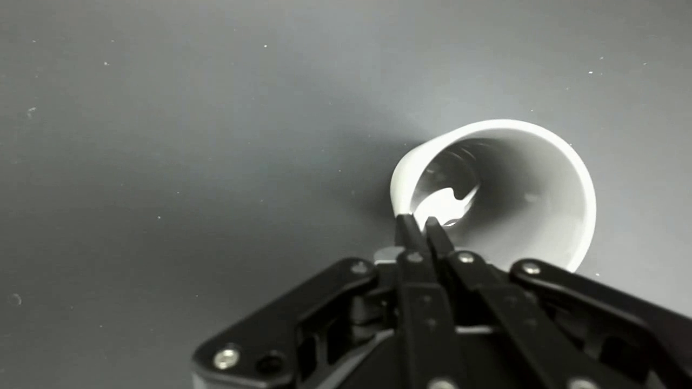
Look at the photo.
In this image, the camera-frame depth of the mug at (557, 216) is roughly 8.3 in.
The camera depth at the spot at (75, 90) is 10.8 in.
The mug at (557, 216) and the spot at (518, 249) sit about 1.3 in from each other.
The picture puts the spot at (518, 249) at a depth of 9.3 in.
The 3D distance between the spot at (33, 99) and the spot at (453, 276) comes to 12.0 in.
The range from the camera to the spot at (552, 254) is 8.1 in.
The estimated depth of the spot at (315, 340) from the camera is 4.0 in.
